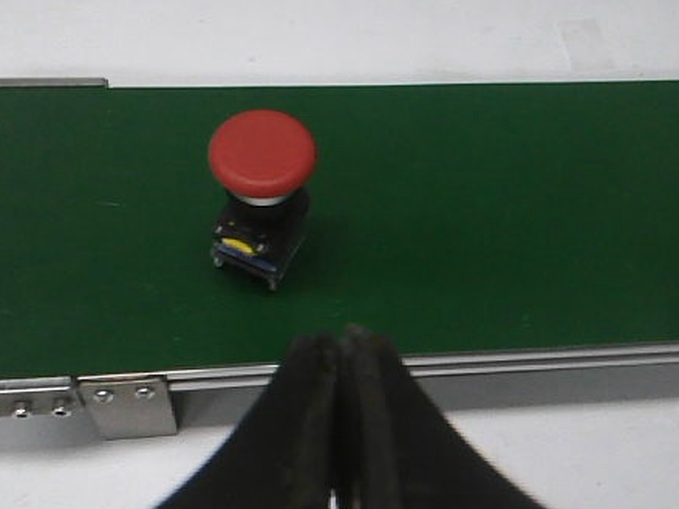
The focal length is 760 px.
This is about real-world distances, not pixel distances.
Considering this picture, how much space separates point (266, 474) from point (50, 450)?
0.309 metres

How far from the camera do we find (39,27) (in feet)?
1.569

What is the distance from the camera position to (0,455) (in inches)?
13.80

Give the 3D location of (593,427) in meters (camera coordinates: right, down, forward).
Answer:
(0.125, 0.085, 0.382)

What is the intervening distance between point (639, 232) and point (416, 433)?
0.301 metres

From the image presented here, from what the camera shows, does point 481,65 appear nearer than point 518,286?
No

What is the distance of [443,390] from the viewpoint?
0.385 m

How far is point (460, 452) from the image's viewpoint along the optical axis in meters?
0.083

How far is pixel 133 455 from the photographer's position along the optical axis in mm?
356

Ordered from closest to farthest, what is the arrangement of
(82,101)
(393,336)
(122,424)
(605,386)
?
1. (393,336)
2. (122,424)
3. (82,101)
4. (605,386)

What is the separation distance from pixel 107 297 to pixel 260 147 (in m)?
0.098

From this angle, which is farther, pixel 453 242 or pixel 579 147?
pixel 579 147

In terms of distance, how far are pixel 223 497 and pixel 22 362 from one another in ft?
0.830

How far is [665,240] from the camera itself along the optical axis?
1.165 feet

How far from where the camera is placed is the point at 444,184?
360mm

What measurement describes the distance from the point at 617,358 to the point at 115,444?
9.03 inches

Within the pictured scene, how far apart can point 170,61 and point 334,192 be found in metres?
0.186

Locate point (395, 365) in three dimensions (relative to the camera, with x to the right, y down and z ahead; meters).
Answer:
(0.008, 0.015, 0.105)

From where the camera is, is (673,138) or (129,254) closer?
(129,254)

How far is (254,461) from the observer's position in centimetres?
8.1

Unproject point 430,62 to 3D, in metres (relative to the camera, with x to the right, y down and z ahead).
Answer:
(0.060, -0.126, 0.494)

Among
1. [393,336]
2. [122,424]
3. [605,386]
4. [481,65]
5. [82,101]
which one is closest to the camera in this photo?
[393,336]

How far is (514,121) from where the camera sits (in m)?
0.383
